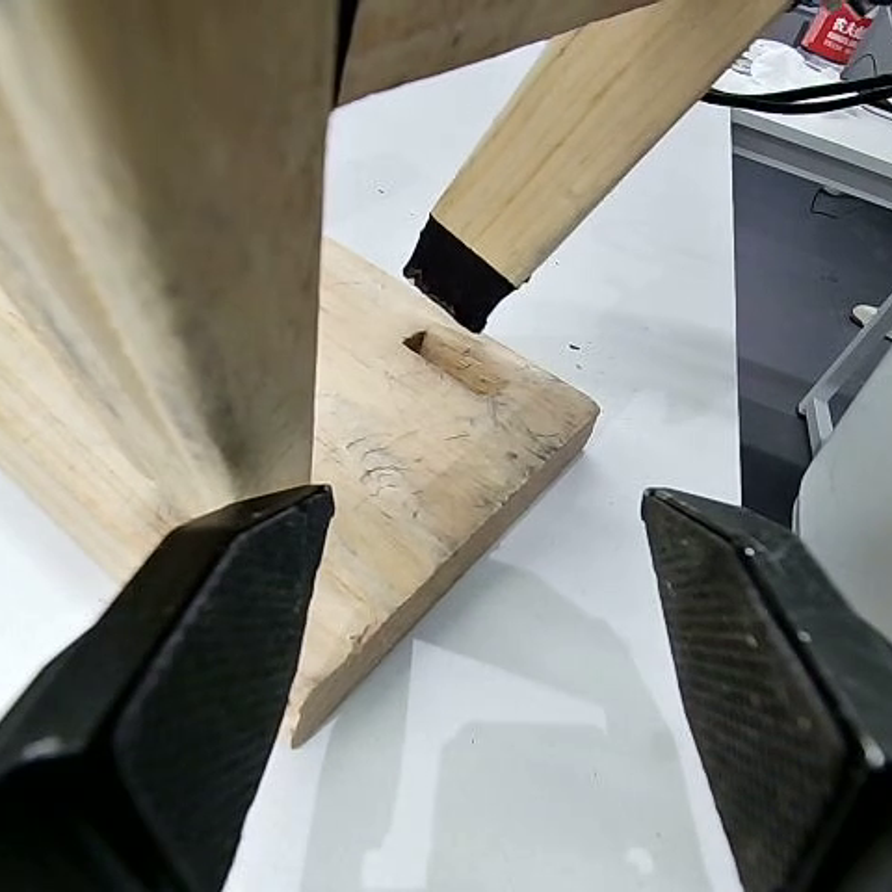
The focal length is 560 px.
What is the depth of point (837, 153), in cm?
69.1
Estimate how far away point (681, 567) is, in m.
0.084
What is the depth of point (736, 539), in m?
0.069
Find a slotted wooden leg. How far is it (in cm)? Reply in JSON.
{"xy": [614, 82], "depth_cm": 13.5}
